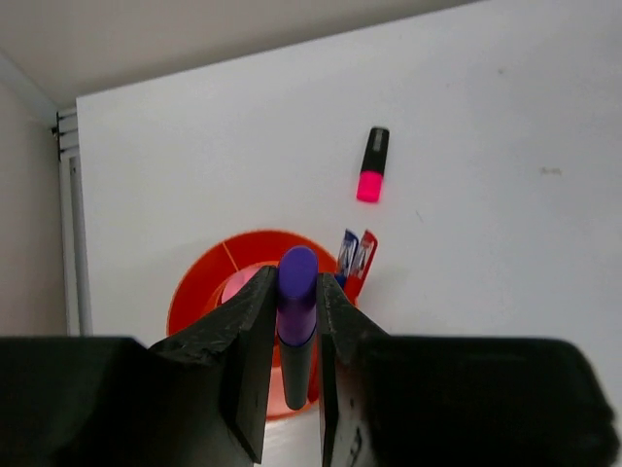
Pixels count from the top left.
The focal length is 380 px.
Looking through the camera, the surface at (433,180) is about 45.3cm away.
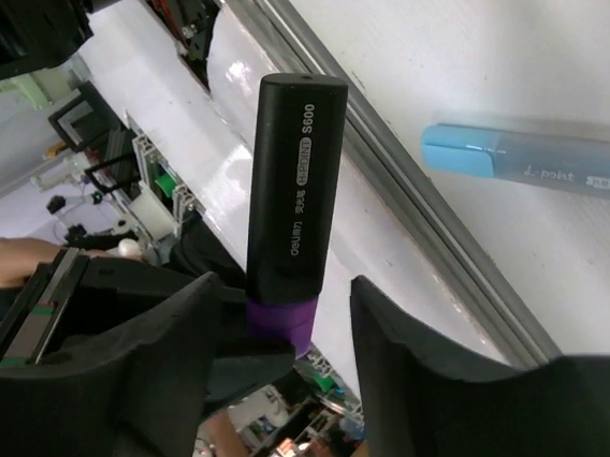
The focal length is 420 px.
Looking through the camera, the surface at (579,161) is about 17.0cm away.
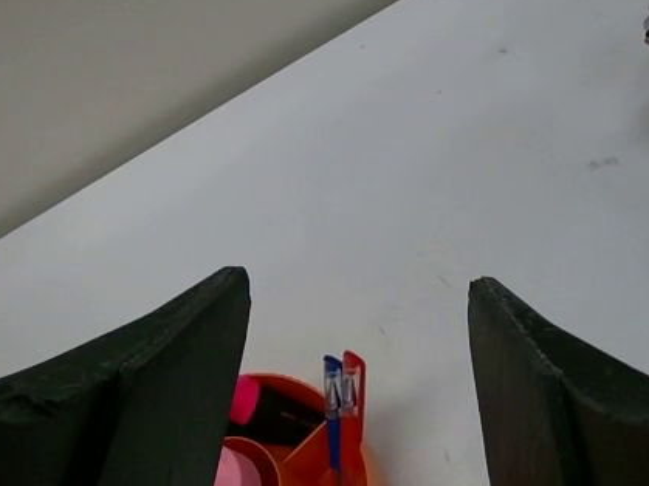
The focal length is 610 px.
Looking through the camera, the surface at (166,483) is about 10.1cm away.
